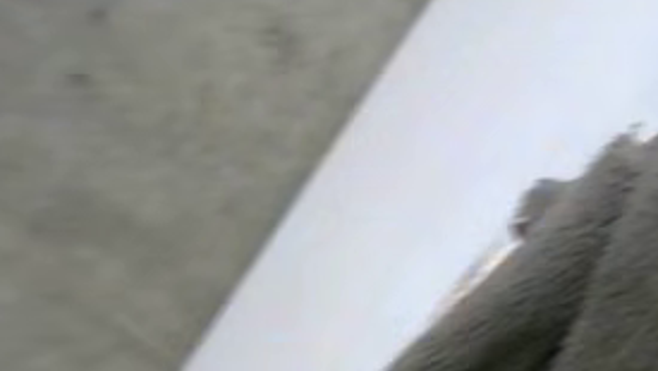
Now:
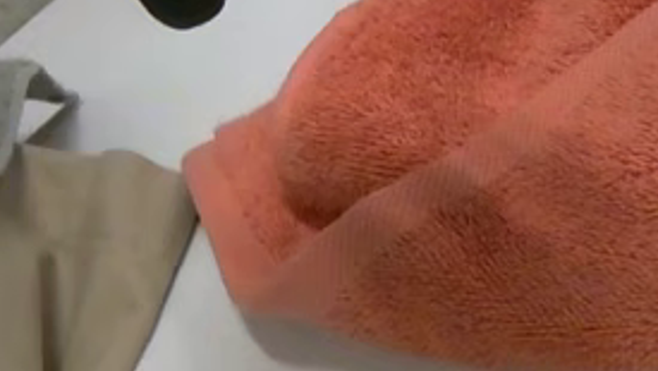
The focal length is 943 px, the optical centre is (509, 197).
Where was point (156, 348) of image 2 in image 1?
out of view
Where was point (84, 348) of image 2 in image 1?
out of view
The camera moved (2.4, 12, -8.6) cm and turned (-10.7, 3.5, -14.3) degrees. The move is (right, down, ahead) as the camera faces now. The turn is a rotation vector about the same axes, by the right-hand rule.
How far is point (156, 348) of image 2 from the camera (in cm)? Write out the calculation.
In image 1: out of view, so can't triangulate
Estimated depth ≈ 29.1 cm
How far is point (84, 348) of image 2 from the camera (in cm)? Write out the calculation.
In image 1: out of view, so can't triangulate
Estimated depth ≈ 29.3 cm
